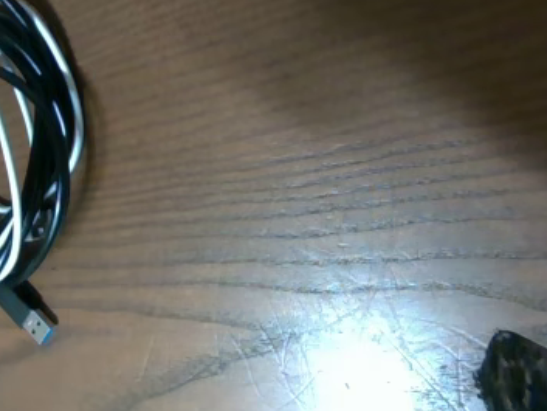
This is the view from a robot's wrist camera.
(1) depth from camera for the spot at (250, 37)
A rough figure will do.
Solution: Estimated at 7 in.
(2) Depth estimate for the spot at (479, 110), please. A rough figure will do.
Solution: Roughly 6 in from the viewpoint.
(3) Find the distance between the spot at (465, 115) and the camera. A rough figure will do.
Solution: The spot at (465, 115) sits about 6 in away.
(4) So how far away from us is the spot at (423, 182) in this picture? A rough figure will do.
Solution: Close to 6 in.
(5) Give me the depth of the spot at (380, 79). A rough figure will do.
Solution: About 6 in from the camera.
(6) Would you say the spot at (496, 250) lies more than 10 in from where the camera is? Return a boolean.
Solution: False
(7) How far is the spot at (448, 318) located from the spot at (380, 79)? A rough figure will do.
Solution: Somewhere around 3 in.
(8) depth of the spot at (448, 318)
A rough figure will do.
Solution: 6 in from the camera.
